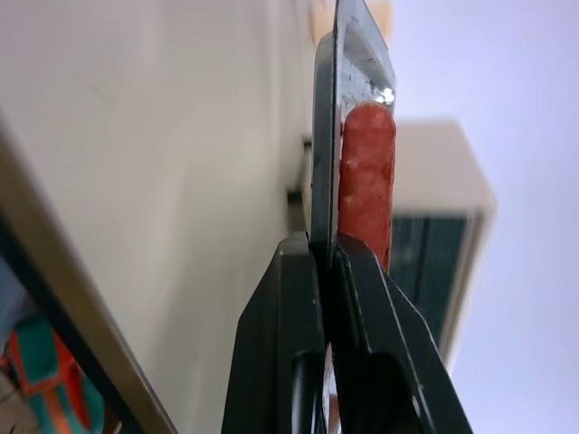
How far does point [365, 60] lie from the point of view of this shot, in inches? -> 5.3
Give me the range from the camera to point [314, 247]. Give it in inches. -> 3.1
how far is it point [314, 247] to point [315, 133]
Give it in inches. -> 1.0
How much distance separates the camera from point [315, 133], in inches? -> 3.1
